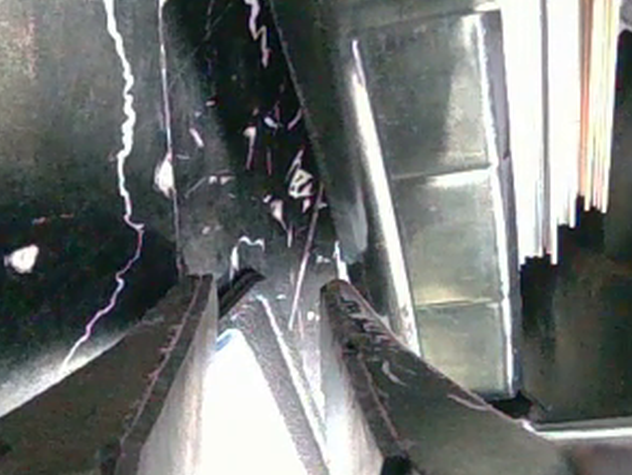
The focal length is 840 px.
**Less than 320 millimeters between the lens and the spot at x=392, y=211? Reply YES or NO.**
YES.

**Less than 440 millimeters between the lens and the spot at x=314, y=450? Reply YES or NO.**
YES.

**Less than 300 millimeters between the lens and the spot at x=267, y=84? Reply YES or NO.**
YES.

**Less than 48 millimeters between the lens and the spot at x=67, y=445? Reply YES or NO.**
NO.

**Less than 70 millimeters between the lens and the spot at x=233, y=233? Reply YES or NO.**
NO.

**Less than 240 millimeters between the lens and the spot at x=443, y=355? Reply YES or NO.**
YES.

**Is the gap between the camera and the spot at x=611, y=407 smaller than 80 millimeters? Reply YES or NO.**
NO.

